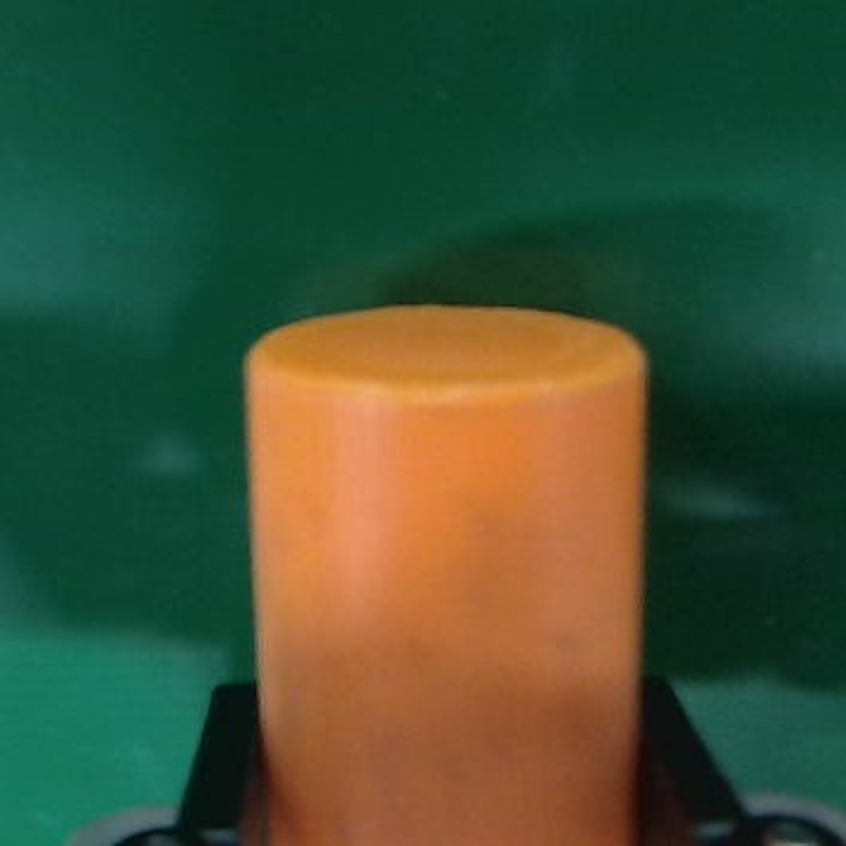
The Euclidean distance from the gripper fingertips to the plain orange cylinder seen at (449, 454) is 63 mm.
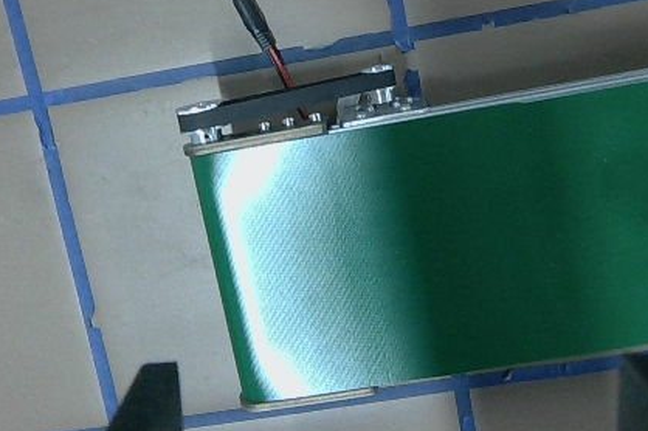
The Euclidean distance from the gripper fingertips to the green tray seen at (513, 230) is 249 mm.
